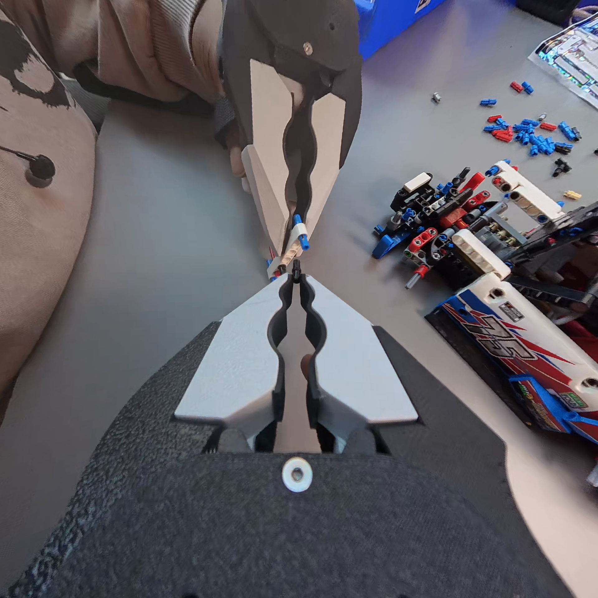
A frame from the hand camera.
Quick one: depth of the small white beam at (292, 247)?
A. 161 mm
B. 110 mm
A. 161 mm

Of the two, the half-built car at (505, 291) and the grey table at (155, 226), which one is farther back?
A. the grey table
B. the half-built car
A. the grey table

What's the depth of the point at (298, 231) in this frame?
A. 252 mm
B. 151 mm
B. 151 mm

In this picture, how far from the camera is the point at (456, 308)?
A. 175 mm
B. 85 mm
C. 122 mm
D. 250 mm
A. 175 mm

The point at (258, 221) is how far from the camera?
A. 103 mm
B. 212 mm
B. 212 mm

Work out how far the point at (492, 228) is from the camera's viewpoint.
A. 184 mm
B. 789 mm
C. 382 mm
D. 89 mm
A. 184 mm

